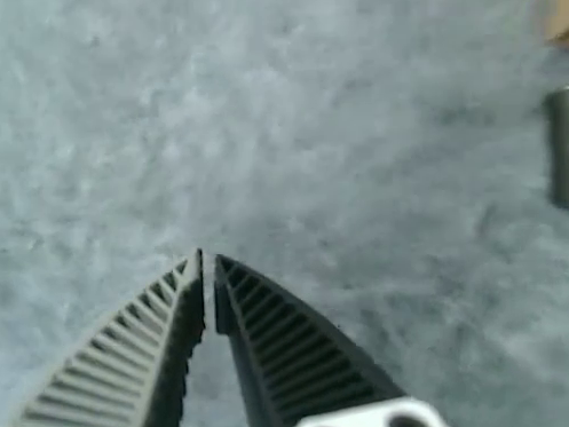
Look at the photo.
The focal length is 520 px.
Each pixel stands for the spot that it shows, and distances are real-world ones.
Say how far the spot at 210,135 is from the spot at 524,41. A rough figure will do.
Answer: Around 0.10 m.
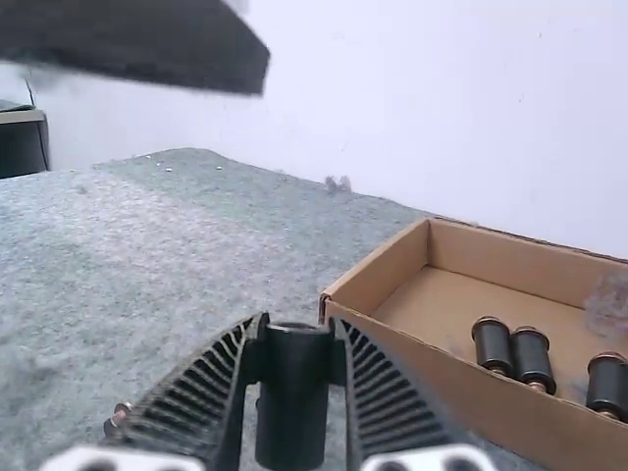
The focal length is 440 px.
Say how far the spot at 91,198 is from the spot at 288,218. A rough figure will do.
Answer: Around 0.22 m.
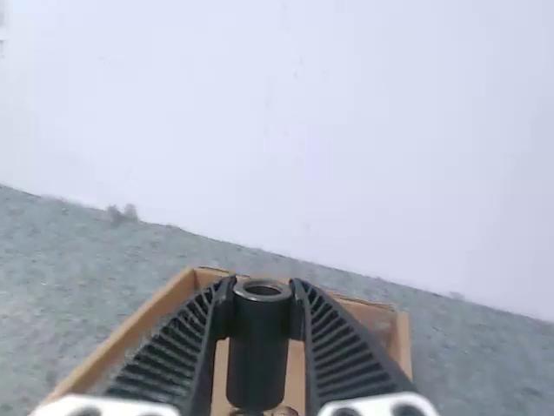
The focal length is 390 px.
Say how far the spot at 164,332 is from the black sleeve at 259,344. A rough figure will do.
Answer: Around 0.03 m.
